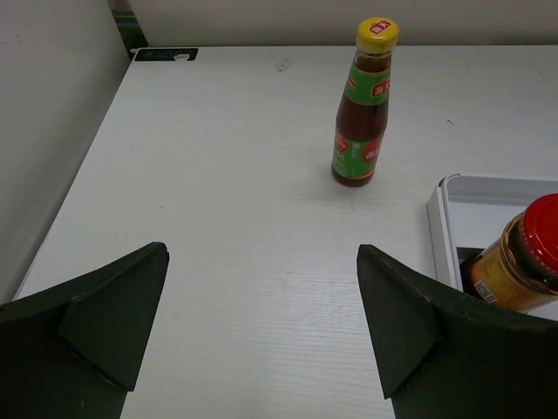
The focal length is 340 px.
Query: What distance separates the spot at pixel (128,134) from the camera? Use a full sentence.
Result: The spot at pixel (128,134) lies at roughly 50.3 centimeters from the camera.
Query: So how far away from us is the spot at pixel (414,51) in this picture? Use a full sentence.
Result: Seen from the camera, the spot at pixel (414,51) lies at a depth of 54.4 centimeters.
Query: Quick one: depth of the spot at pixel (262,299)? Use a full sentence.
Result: The spot at pixel (262,299) is at a depth of 35.9 centimeters.
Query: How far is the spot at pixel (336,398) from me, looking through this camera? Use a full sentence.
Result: The spot at pixel (336,398) has a depth from the camera of 30.7 centimeters.
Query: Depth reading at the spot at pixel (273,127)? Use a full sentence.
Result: From where the picture was taken, the spot at pixel (273,127) is about 48.6 centimeters away.
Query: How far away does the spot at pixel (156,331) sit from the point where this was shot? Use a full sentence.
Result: The picture puts the spot at pixel (156,331) at a depth of 35.2 centimeters.
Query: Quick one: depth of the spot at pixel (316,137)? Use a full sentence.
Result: From the lens, the spot at pixel (316,137) is about 46.9 centimeters away.
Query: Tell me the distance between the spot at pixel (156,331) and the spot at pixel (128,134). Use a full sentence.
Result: The spot at pixel (156,331) and the spot at pixel (128,134) are 29.6 centimeters apart.
